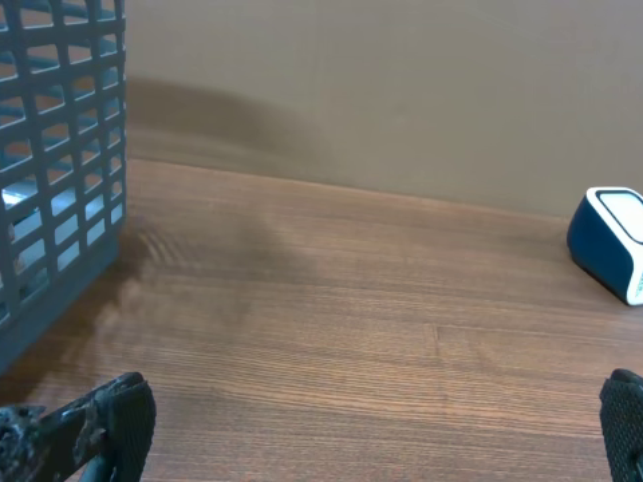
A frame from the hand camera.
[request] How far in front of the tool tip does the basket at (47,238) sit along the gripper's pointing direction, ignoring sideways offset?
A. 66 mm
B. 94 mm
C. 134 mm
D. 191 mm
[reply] D
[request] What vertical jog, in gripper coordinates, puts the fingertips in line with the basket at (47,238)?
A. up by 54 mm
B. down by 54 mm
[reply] B
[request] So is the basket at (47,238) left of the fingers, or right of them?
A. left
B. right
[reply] A
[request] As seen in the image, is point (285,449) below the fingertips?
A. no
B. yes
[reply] B
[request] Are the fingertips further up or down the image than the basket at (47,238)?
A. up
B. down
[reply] B
